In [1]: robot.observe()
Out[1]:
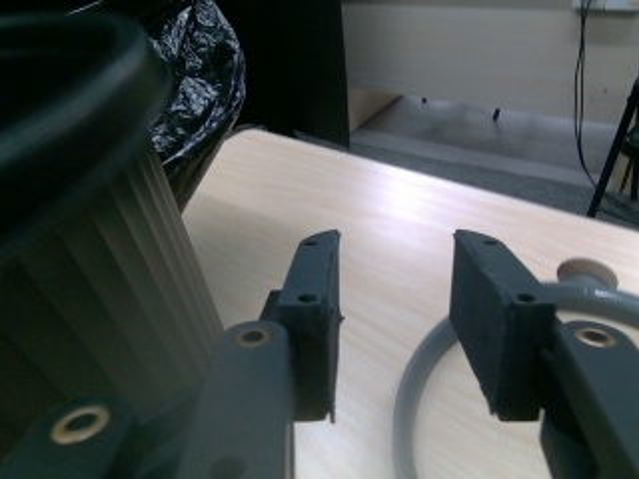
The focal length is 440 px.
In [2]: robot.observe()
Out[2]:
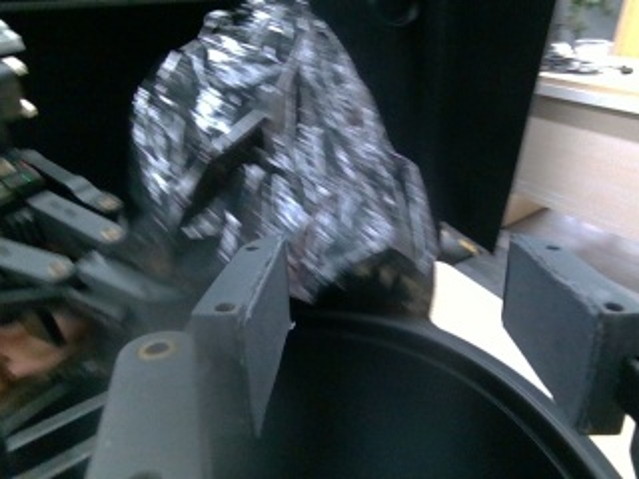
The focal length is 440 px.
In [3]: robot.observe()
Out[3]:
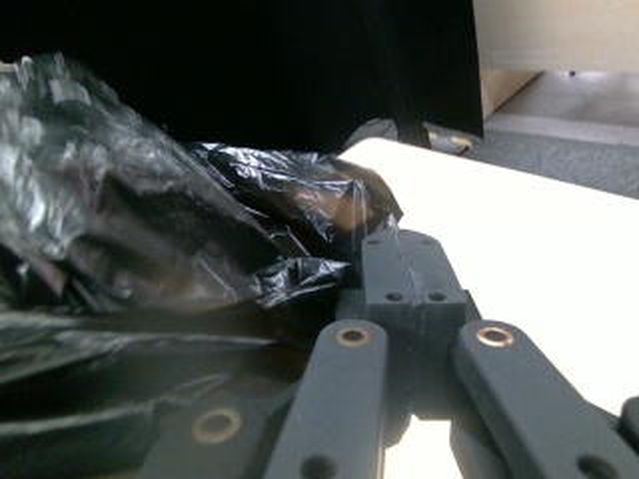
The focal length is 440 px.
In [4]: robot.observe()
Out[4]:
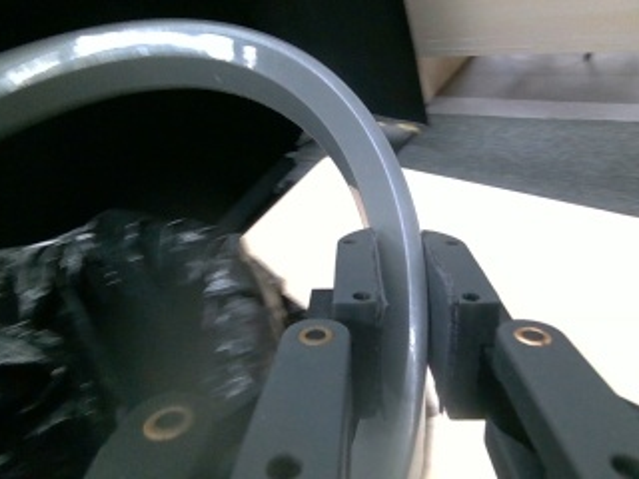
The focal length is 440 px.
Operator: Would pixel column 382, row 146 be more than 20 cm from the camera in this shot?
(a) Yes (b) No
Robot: b
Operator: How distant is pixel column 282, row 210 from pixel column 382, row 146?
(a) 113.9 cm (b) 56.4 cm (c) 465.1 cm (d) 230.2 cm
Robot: b
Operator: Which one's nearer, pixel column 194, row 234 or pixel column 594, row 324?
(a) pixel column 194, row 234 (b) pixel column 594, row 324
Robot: a
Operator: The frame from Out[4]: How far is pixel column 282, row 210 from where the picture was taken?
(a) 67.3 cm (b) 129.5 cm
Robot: a
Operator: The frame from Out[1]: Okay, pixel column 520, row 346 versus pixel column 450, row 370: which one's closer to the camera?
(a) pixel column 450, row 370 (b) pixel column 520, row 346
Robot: b
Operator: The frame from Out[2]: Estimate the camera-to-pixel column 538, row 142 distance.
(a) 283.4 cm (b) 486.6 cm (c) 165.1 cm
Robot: c
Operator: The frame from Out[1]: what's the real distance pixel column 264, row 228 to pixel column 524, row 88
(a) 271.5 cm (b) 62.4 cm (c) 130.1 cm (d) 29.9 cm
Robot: c
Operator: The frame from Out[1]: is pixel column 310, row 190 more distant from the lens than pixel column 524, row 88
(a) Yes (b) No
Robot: b
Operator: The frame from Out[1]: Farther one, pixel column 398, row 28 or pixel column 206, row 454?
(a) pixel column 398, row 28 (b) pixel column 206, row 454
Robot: a
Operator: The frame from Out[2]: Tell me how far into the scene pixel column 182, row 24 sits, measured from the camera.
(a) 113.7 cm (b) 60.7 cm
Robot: a
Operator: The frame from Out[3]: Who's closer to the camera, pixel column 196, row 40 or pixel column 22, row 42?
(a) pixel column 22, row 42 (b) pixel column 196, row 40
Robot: a
